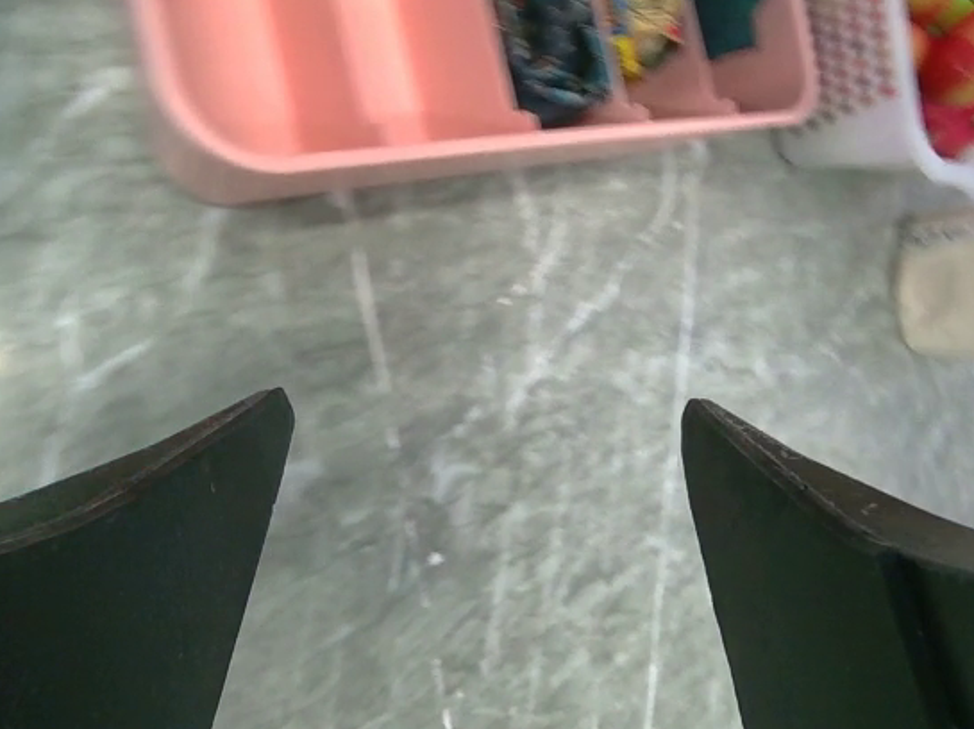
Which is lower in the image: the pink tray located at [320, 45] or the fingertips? The fingertips
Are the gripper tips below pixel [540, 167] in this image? Yes
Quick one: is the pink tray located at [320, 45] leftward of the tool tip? Yes
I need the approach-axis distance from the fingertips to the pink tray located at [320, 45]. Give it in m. 0.150 m
